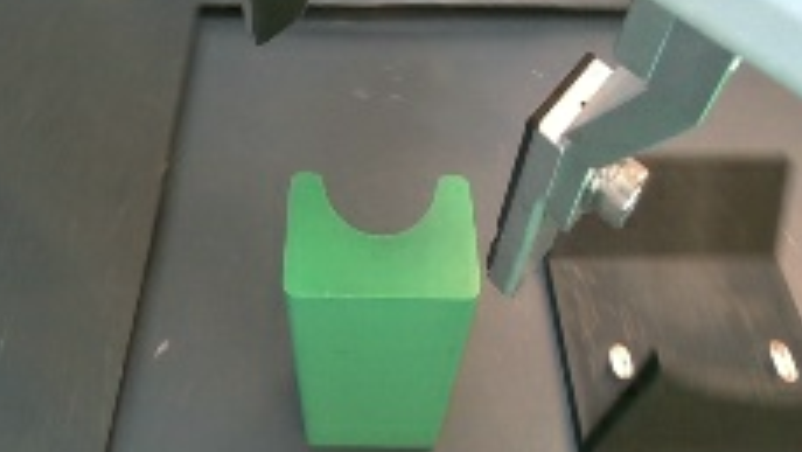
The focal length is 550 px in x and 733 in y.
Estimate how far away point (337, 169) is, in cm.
31.3
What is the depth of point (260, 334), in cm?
26.8
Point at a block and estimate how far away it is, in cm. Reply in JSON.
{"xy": [379, 327], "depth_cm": 17.3}
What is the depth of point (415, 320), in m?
0.17
